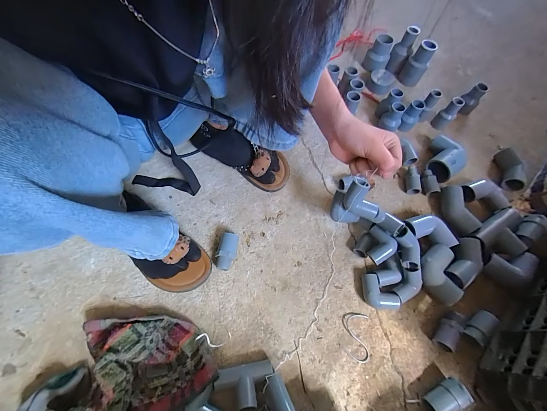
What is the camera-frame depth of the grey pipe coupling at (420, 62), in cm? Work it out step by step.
Opposite edges: (433, 40), (403, 85)
Actual size across the view: about 14.3 cm
Size in pixels = sqrt((433 - 403)^2 + (85 - 40)^2) = 54 px
Focal length: about 250 px
Distance from the camera = focal length * actual size / size in pixels = 250 * 14.3 / 54 = 66.2 cm
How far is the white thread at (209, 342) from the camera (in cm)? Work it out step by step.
Opposite edges: (197, 336), (223, 346)
Actual size across the view: about 4.4 cm
Size in pixels = sqrt((223 - 197)^2 + (346 - 336)^2) = 28 px
Distance from the camera = focal length * actual size / size in pixels = 250 * 4.4 / 28 = 39.3 cm
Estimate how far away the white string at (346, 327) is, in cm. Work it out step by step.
Opposite edges: (357, 312), (357, 362)
Actual size across the view: about 8.3 cm
Size in pixels = 362 - 312 = 50 px
Distance from the camera = focal length * actual size / size in pixels = 250 * 8.3 / 50 = 41.5 cm
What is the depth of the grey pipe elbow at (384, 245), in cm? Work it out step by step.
Opposite edges: (369, 230), (394, 254)
Actual size across the view: about 6.2 cm
Size in pixels = sqrt((394 - 369)^2 + (254 - 230)^2) = 35 px
Distance from the camera = focal length * actual size / size in pixels = 250 * 6.2 / 35 = 44.3 cm
